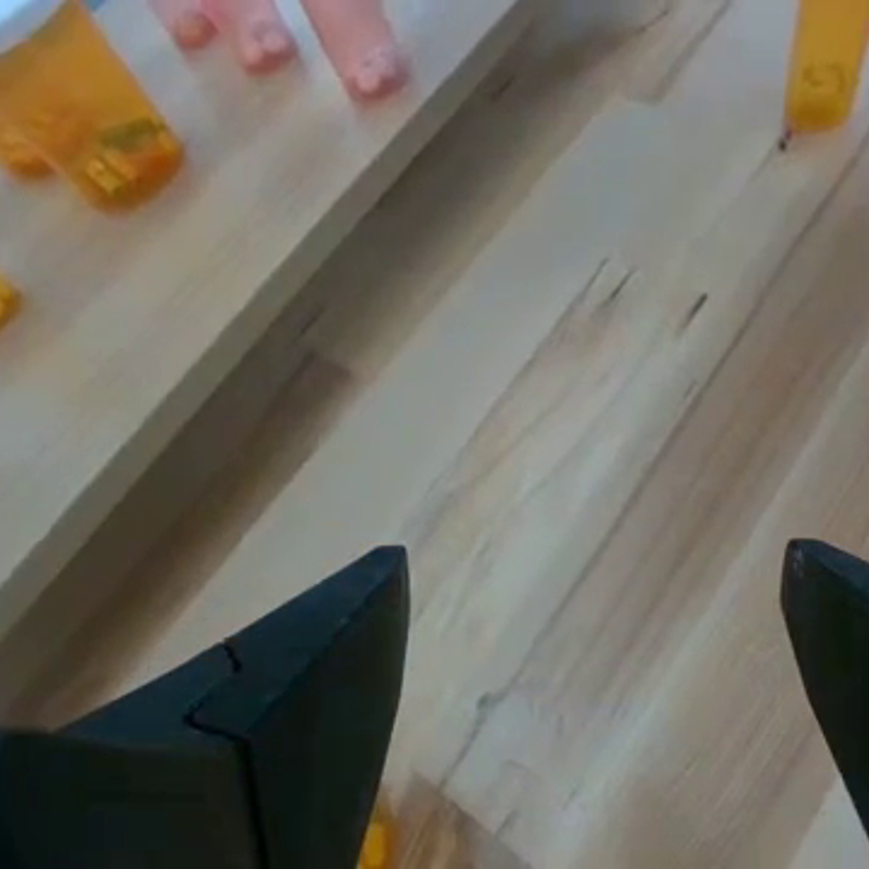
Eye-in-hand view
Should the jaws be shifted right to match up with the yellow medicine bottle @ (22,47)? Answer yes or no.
no
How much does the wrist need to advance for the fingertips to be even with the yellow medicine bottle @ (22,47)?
The approach-axis offset between the TCP and the yellow medicine bottle @ (22,47) is 14.5 centimeters.
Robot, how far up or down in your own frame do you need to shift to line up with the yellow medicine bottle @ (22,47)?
In the eye-in-hand camera, the up/down gap between the gripper's aim and the yellow medicine bottle @ (22,47) is 8.6 centimeters up.
